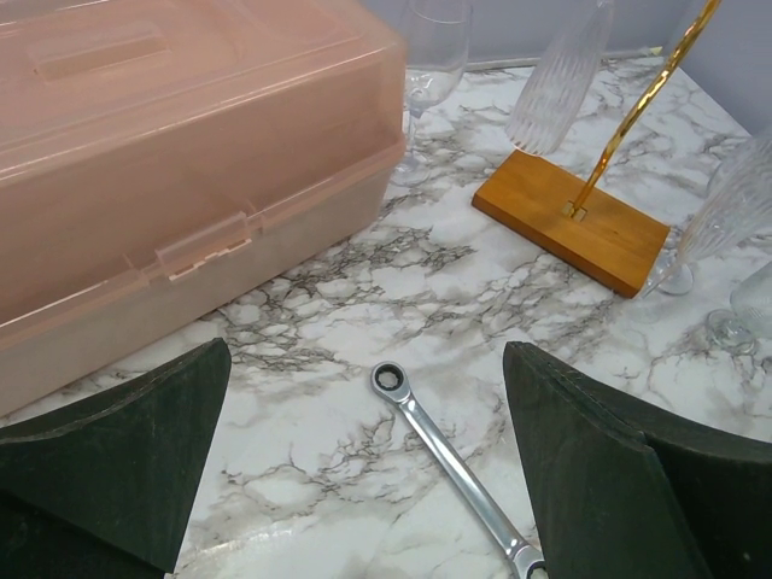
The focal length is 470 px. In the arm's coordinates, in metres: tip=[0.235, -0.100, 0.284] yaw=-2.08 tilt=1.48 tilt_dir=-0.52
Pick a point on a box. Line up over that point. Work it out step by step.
Box: pixel (194, 145)
Going straight down, the gripper lands at: (331, 511)
Offset right in the image ~ -0.110 m
Offset up in the image ~ 0.180 m
Image right, in the arm's axes = (cos(yaw), sin(yaw)) = (cos(-2.08), sin(-2.08)) = (-0.487, -0.873)
Image up, in the arm's axes = (-sin(yaw), cos(yaw)) = (0.873, -0.487)
Move = offset right * image right + offset up * image up = -0.110 * (-0.487, -0.873) + 0.180 * (0.873, -0.487) = (0.211, 0.008) m
Goal = tip + move = (0.235, -0.100) + (0.211, 0.008) = (0.446, -0.092) m
Length of the move = sqrt(0.211**2 + 0.008**2) = 0.211 m
Lined up to begin with (within 0.02 m)? 0.211 >= 0.02, so no
